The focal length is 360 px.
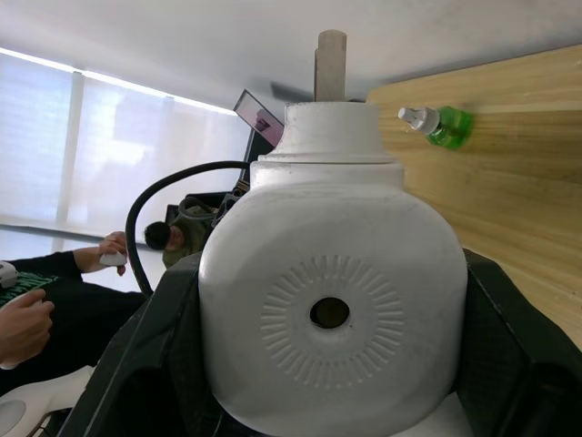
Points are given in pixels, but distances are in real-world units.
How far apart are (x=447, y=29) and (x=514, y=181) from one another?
0.18 m

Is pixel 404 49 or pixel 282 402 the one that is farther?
pixel 404 49

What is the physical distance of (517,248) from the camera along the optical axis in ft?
1.02

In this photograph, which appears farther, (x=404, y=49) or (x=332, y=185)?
(x=404, y=49)

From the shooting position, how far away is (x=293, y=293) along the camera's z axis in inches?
2.79

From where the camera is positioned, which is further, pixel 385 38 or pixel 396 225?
pixel 385 38

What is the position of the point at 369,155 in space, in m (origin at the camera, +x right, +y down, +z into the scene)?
(0.016, -0.014, 0.076)

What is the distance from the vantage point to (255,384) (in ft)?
0.24

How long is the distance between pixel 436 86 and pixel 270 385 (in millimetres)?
488

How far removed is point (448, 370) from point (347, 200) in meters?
0.04

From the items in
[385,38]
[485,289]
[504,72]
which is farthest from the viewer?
[385,38]

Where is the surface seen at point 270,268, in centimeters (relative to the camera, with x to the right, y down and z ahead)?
(-0.4, 0.9, 7.0)

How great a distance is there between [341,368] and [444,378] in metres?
0.02

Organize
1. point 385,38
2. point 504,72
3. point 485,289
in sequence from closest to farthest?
point 485,289, point 504,72, point 385,38

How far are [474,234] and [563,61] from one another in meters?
0.17

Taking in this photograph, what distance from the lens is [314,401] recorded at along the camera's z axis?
74 millimetres

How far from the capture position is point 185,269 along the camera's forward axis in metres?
0.08

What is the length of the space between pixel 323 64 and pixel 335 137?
0.89 inches

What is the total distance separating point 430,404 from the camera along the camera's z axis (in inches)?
2.89

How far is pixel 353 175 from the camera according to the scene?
73 millimetres

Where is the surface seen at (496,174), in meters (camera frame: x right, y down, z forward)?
(0.201, -0.046, 0.348)

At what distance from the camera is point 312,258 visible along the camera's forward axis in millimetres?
69

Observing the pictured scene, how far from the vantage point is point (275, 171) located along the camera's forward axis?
75 millimetres
